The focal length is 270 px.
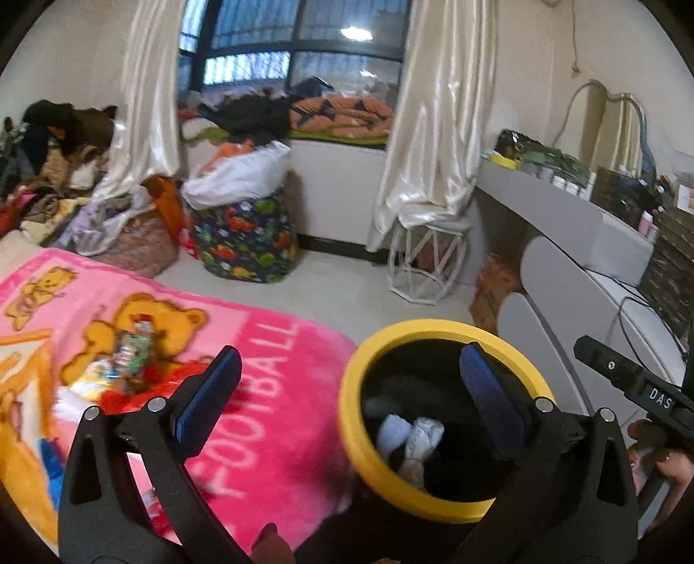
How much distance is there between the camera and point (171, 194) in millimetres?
1279

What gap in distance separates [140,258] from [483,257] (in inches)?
71.36

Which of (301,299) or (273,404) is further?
(301,299)

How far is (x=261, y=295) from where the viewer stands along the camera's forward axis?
3.814ft

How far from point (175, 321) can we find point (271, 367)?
0.149 m

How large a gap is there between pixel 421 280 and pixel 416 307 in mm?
197

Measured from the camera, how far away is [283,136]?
3.985 ft

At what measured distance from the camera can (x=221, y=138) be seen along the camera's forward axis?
1268mm

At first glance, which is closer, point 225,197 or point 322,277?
point 225,197

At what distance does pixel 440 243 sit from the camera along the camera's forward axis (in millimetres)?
1156

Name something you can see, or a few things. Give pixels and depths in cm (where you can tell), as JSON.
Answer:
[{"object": "pink bear blanket", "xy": [269, 391], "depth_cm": 25.4}, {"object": "dinosaur-print bag", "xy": [247, 239], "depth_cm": 106.5}, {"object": "white wire stool", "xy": [427, 269]}]

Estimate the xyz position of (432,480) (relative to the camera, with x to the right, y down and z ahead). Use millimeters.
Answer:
(136, 328, 317)

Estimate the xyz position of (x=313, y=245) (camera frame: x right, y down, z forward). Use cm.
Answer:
(-19.5, -17.5, 154.7)

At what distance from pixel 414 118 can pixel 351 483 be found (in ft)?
4.127

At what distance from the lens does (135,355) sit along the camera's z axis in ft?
0.715

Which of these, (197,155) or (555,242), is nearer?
(555,242)

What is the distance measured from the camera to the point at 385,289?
135.1 centimetres

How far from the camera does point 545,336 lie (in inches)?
20.64
